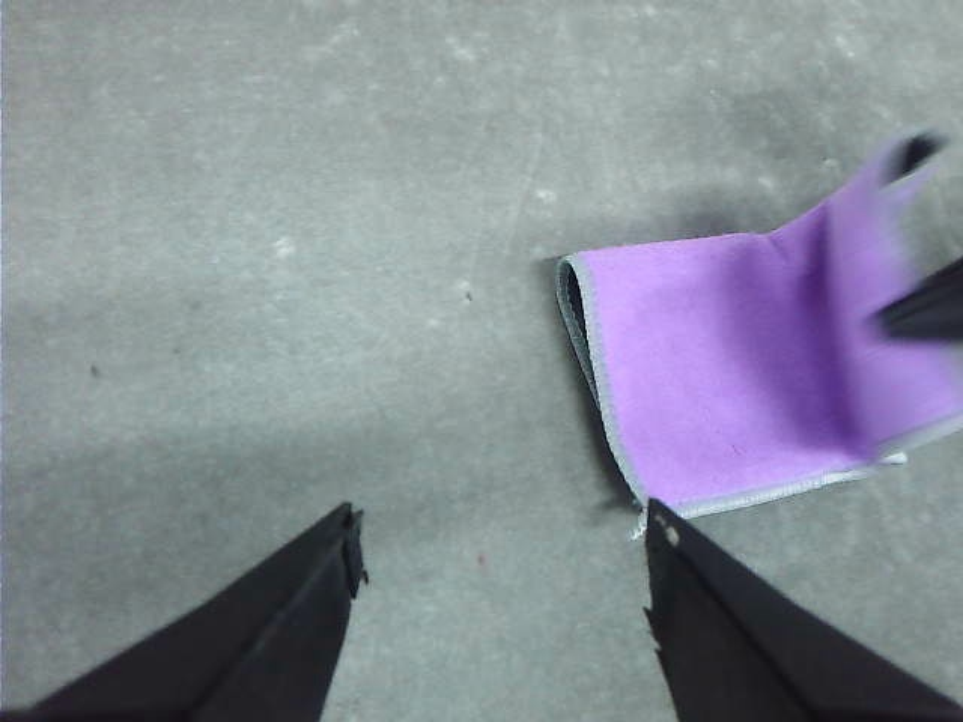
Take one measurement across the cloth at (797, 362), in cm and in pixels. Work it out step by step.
Actual size ≈ 12.4 cm
Endpoints: (752, 234), (840, 480)
Size in the image = √((840 − 752)² + (480 − 234)²) = 261 px
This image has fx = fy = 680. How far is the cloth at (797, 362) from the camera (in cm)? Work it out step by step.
Depth = focal length × actual size / size in the image = 680 × 12.4 / 261 = 32.3 cm
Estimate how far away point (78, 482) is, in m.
0.24
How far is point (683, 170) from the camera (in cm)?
36.3
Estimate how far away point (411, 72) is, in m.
0.34
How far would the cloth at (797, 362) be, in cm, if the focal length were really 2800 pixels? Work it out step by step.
Depth = focal length × actual size / size in the image = 2800 × 12.4 / 261 = 133.0 cm
